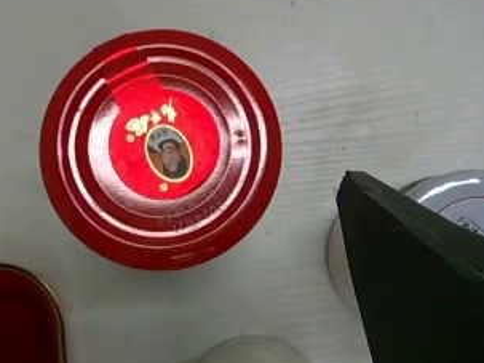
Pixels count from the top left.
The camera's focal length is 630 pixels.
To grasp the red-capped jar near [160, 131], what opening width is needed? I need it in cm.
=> 6.5 cm
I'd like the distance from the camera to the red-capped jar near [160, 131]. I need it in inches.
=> 6.7 in
